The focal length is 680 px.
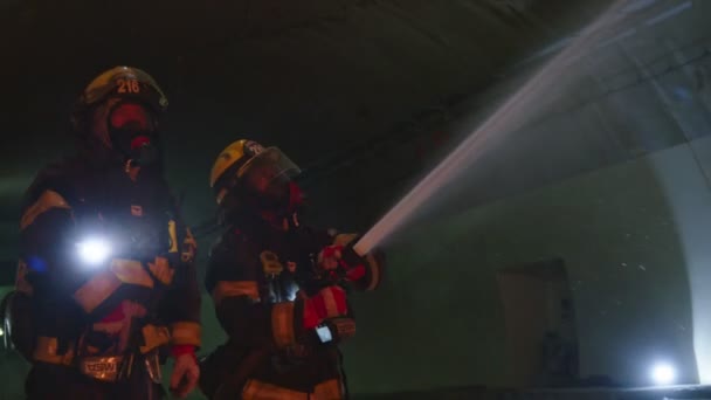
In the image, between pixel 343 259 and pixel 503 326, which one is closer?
pixel 343 259

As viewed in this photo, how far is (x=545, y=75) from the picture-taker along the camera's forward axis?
4.80 meters

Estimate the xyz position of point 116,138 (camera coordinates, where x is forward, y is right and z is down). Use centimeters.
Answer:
(344, -121, -31)

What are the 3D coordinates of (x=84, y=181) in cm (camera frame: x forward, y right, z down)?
(330, -131, -9)

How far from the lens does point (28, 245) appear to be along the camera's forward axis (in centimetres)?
306

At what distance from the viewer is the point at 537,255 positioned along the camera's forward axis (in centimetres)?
493

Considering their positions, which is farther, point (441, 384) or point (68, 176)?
point (441, 384)

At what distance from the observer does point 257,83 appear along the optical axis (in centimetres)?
588

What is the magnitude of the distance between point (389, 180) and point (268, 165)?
2.62 metres

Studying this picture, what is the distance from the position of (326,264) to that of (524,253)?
2012 mm

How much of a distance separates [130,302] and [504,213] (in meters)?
3.03

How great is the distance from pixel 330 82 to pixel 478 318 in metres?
2.30

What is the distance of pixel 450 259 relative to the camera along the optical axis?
5.67 m

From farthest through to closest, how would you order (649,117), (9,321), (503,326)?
(503,326), (649,117), (9,321)

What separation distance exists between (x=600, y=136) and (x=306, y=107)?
268 centimetres

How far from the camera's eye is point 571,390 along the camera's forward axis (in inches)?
166

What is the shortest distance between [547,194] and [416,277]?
162 centimetres

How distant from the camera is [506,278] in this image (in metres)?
5.30

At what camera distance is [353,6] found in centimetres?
467

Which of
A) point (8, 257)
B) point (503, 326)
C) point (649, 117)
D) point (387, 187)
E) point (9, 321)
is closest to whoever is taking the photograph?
point (9, 321)

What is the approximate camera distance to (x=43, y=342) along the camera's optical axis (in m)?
2.93

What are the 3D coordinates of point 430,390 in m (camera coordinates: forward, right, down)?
(5.64, 0.62, 1.57)
